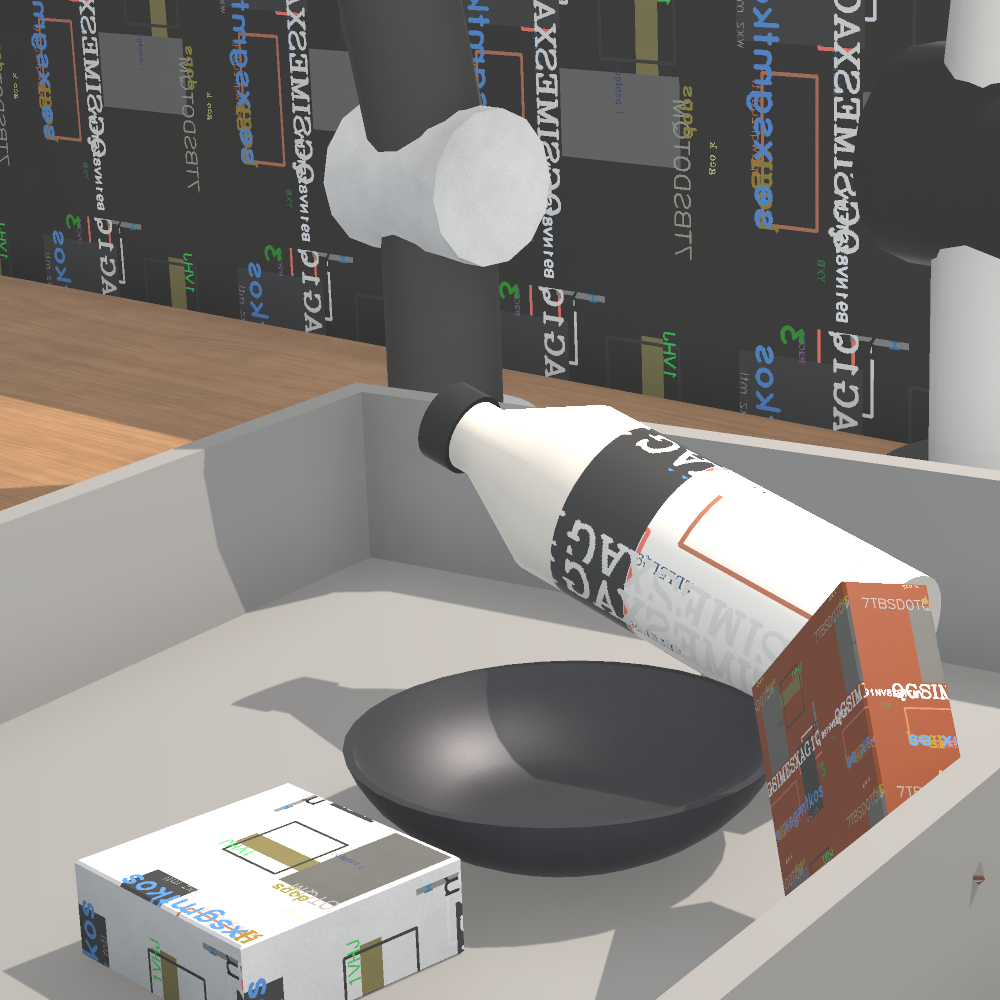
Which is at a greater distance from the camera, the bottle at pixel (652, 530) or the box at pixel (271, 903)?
the bottle
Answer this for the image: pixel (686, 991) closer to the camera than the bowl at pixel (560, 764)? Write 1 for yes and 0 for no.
1
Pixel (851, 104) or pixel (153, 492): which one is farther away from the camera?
That's pixel (851, 104).
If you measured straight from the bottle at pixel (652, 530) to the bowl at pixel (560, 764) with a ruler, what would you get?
It's about 3.3 inches.
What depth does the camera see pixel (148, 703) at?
About 36.0 inches from the camera.
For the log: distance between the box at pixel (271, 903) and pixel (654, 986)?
Around 4.2 inches.
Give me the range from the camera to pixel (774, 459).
The camera is 37.2 inches from pixel (774, 459).
